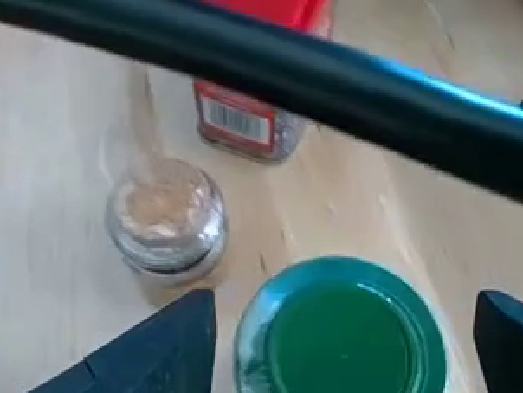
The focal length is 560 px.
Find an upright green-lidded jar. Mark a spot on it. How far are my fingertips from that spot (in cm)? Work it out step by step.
Where the fingertips would meet: at (346, 313), depth: about 10.9 cm
Upright green-lidded jar: at (338, 360), depth: about 11.5 cm
Forward = object depth - fingertip depth = 11.5 - 10.9 = 0.6 cm
Right of the fingertips: about -0.1 cm
Down from the fingertips: about 1.1 cm
Total distance = sqrt(forward^2 + right^2 + down^2) = sqrt(0.6^2 + (-0.1)^2 + 1.1^2) = 1.3 cm
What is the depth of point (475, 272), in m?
0.242
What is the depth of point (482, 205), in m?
0.256
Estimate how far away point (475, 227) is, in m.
0.251
